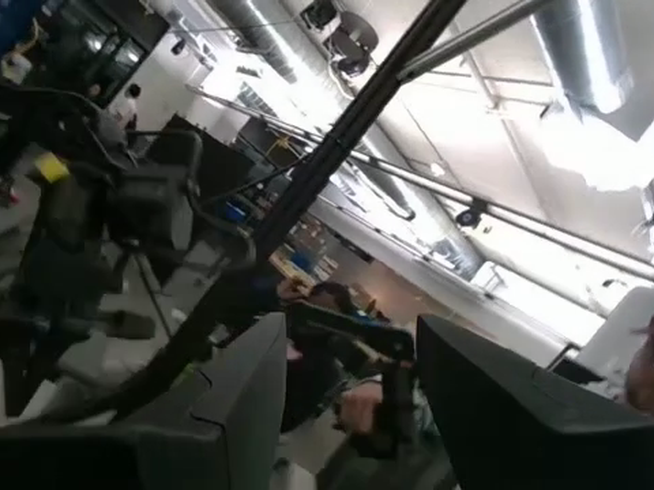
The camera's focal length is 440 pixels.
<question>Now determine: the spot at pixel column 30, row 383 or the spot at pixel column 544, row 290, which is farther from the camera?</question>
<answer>the spot at pixel column 544, row 290</answer>
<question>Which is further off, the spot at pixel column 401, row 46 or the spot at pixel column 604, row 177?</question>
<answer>the spot at pixel column 604, row 177</answer>
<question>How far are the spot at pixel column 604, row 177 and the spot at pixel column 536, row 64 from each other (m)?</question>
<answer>roughly 0.79 meters</answer>
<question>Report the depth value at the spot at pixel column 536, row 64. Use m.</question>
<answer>roughly 2.71 meters</answer>
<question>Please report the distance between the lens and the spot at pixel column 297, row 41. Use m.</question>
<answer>roughly 4.03 meters</answer>
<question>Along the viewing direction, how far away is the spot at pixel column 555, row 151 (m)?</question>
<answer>roughly 2.64 meters</answer>
